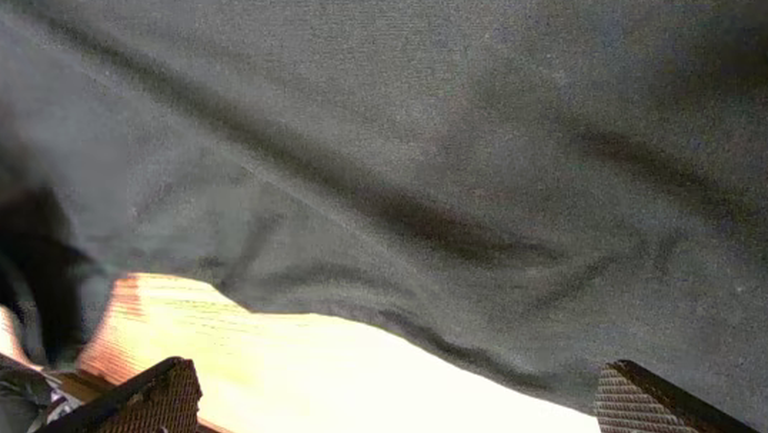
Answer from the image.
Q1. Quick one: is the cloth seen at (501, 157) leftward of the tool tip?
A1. no

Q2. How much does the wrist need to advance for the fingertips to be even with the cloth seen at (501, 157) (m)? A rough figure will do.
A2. 0.08 m along the approach axis.

